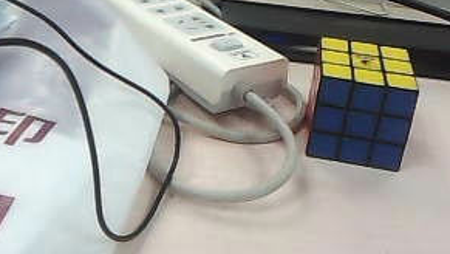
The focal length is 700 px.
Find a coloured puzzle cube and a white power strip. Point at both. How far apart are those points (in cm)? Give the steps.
Coloured puzzle cube: pixel (365, 90), depth ≈ 41.4 cm
White power strip: pixel (218, 64), depth ≈ 44.6 cm
Gap across the image ≈ 8.6 cm
Depth gap = 44.6 - 41.4 = 3.2 cm
Distance = √(gap across the image² + depth gap²) = √(8.6² + 3.2²) = 9.2 cm
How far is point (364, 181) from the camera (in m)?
0.421
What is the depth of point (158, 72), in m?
0.437
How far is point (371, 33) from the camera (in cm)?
59.9
